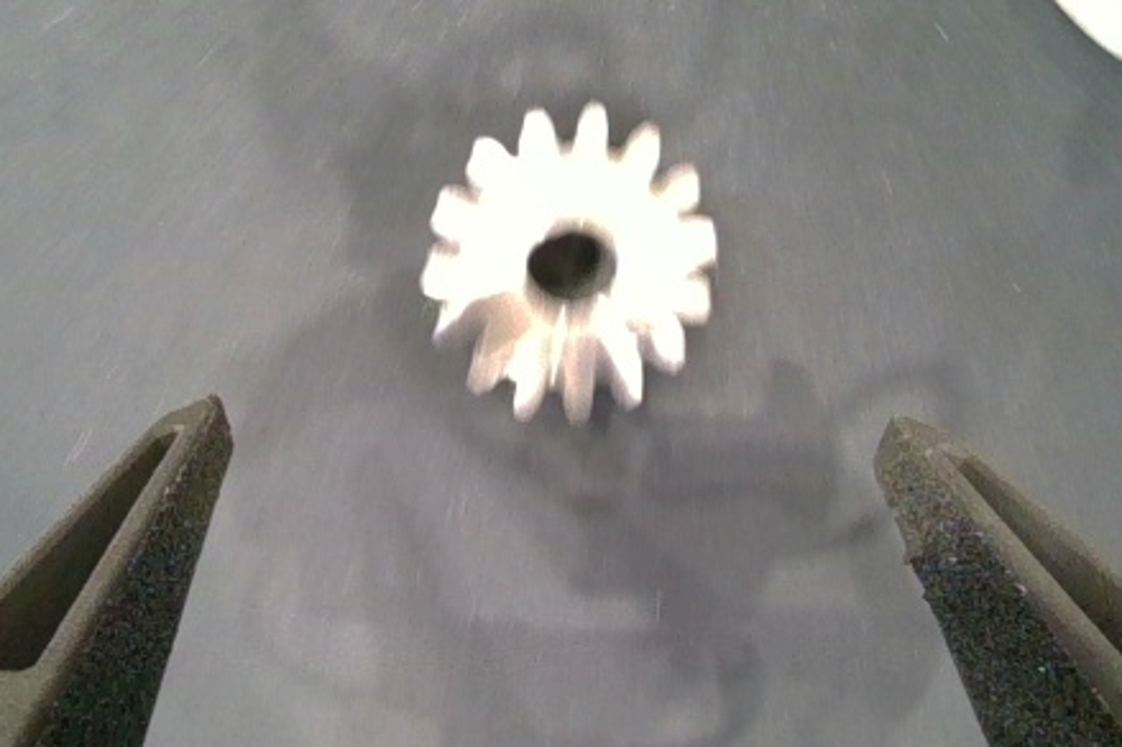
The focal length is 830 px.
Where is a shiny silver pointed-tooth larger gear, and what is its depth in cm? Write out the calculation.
Location: (573, 254)
Edges: (557, 393), (582, 112)
Span in the image = sqrt((582 - 557)^2 + (393 - 112)^2) = 282 px
Physical span ≈ 4.7 cm
Distance = focal length * physical span / span in the image = 830 * 4.7 / 282 = 13.8 cm
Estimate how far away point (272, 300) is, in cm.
17.2
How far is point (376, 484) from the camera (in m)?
0.187
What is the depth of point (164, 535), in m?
0.100
